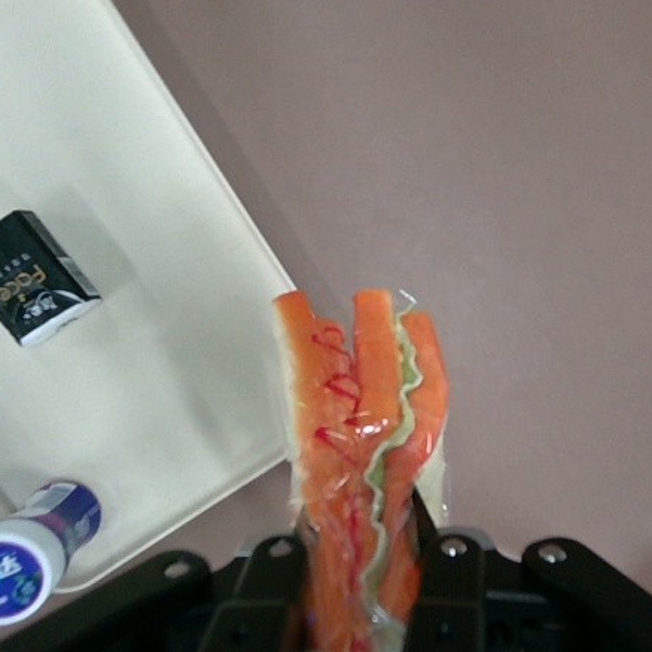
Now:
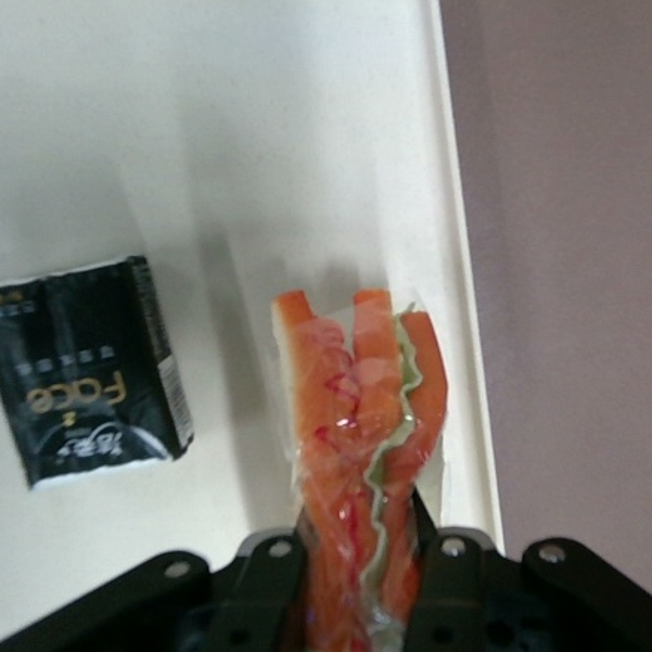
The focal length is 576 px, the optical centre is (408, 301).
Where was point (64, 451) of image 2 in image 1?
[27, 316]
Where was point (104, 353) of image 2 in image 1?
[24, 257]
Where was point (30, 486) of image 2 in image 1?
[19, 342]
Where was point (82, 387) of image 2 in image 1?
[21, 279]
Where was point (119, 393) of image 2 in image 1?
[41, 275]
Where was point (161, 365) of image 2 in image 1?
[60, 259]
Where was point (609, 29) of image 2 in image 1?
out of view
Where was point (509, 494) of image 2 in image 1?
[300, 267]
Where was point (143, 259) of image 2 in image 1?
[32, 212]
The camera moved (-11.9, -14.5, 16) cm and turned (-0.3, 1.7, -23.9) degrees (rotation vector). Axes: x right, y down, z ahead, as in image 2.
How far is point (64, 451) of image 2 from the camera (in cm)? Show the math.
Same point in image 1: (27, 316)
Lens distortion: small
Without the rotation = (27, 316) rotated by (0.3, -1.7, 23.9) degrees = (30, 151)
Parallax in y = 151 - 451 = -300 px
Pixels from centre = 151 - 301 = -150 px
Depth = (focal length · move down - pixels from centre · move ahead) / parallax = (576 · (-14.5) - (-150) · 16) / (-300) = (-8352 - (-2400)) / (-300) = -5952 / (-300) = 19.8 cm
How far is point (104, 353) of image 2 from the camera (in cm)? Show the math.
Same point in image 1: (24, 257)
Lens distortion: small
Without the rotation = (24, 257) rotated by (0.3, -1.7, 23.9) degrees = (52, 95)
Parallax in y = 95 - 353 = -258 px
Pixels from centre = 95 - 301 = -206 px
Depth = (focal length · move down - pixels from centre · move ahead) / parallax = (576 · (-14.5) - (-206) · 16) / (-258) = (-8352 - (-3296)) / (-258) = -5056 / (-258) = 19.6 cm
